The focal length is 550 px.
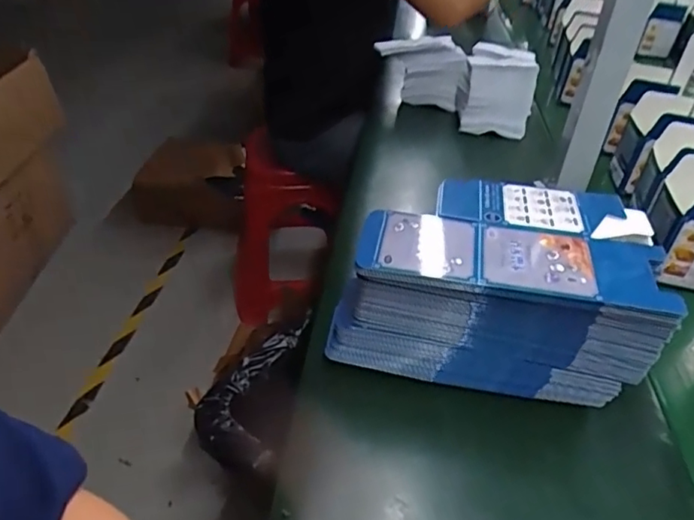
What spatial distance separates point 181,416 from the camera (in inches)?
50.40

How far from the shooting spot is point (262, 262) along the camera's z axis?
4.513ft

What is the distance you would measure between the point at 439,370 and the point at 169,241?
1.355 metres

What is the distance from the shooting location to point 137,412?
4.170 feet

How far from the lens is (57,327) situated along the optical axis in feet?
4.061

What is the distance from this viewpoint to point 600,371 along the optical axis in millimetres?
446

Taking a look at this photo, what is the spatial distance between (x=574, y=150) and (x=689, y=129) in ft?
0.434

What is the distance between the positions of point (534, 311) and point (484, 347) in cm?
5.5

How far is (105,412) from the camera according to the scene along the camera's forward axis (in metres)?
1.259

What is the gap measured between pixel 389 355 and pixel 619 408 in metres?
0.199

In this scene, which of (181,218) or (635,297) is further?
(181,218)

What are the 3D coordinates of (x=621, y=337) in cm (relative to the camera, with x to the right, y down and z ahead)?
(21.0, 5.9, 42.5)

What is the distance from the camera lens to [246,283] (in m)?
1.374

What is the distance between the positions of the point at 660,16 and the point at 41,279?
57.24 inches

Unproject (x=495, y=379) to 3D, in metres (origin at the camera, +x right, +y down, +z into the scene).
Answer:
(0.126, 0.101, 0.469)

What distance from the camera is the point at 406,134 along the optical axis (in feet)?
2.909

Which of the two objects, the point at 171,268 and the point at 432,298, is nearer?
the point at 432,298

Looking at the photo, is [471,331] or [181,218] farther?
[181,218]

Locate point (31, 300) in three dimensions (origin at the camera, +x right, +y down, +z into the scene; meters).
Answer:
(-0.690, 0.090, 1.214)

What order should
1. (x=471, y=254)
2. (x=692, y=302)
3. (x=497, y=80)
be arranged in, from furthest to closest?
(x=497, y=80) > (x=692, y=302) > (x=471, y=254)

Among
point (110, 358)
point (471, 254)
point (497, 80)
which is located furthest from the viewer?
point (110, 358)

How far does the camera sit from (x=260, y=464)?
64.5cm

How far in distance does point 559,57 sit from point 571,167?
1.704 feet
